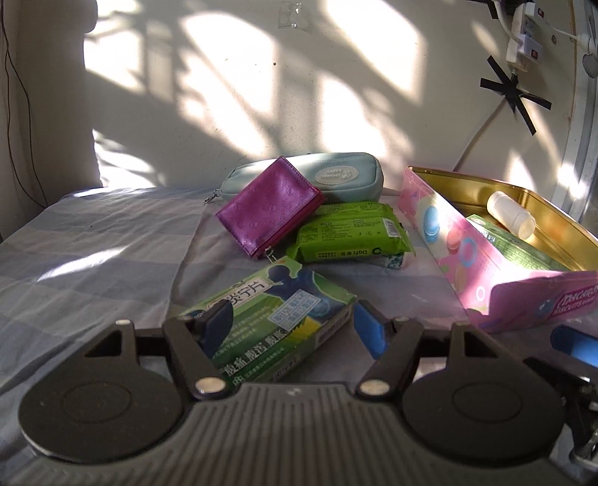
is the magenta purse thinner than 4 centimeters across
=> No
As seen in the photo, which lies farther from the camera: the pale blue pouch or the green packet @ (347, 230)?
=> The pale blue pouch
